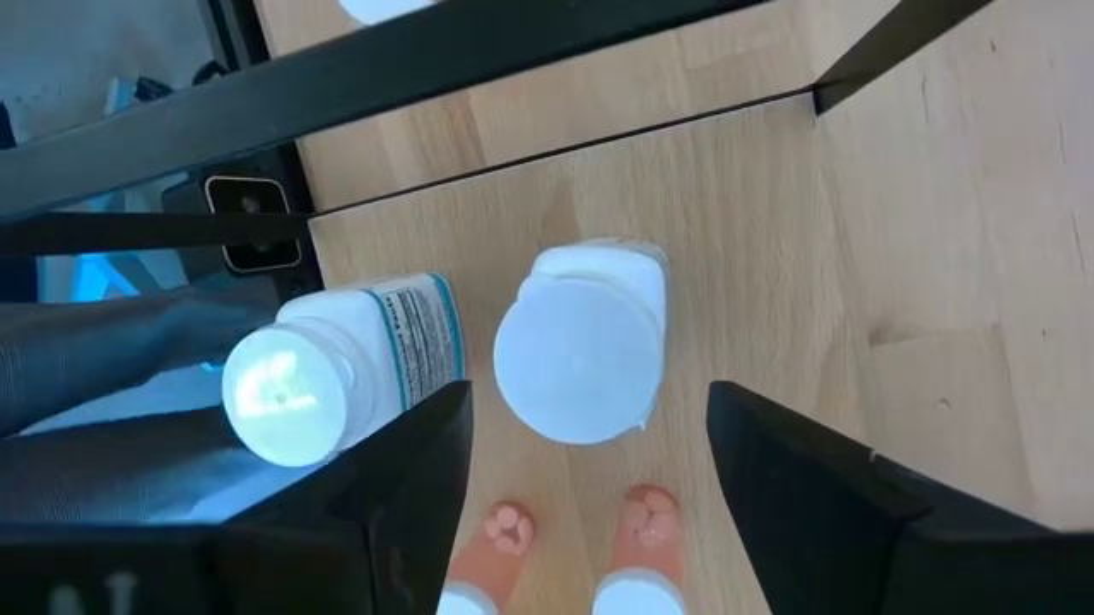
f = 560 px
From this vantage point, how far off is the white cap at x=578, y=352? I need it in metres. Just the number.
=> 0.125
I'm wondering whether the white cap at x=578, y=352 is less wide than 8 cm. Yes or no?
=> yes
